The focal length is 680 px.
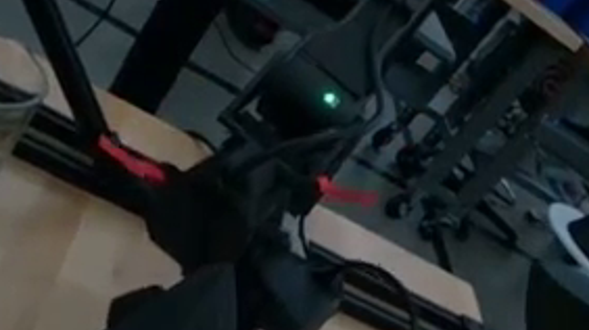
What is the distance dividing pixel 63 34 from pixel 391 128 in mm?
2889

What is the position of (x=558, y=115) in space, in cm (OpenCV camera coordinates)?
(103.0, -19.1, 261.0)

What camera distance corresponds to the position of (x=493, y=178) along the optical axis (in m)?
2.715

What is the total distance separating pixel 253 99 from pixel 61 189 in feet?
0.936

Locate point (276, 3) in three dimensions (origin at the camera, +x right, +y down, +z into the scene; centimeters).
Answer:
(-6.1, -58.4, 247.0)

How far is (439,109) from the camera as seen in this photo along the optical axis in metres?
3.295

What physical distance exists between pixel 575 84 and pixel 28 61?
7.582ft

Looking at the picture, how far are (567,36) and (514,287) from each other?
1141 mm

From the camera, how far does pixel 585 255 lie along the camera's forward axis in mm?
1811

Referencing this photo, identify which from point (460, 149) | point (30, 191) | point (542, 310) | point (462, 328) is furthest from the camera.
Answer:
point (460, 149)

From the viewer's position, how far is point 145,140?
30.71 inches

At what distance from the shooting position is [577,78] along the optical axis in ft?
8.122

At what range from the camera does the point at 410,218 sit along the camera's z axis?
9.423 ft

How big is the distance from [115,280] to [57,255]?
0.179ft

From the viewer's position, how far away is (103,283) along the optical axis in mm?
598

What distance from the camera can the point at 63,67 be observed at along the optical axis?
0.611 meters

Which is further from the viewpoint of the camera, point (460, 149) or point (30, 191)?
point (460, 149)

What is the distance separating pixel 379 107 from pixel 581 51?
223.5 cm

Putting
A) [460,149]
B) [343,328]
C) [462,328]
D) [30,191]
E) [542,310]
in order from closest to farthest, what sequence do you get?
[542,310], [30,191], [343,328], [462,328], [460,149]

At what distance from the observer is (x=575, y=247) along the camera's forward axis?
1.828 meters

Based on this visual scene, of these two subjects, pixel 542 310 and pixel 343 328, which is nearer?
pixel 542 310

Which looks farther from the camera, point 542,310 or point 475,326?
point 475,326

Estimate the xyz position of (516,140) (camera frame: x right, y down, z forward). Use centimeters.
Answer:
(86.8, -9.3, 261.9)
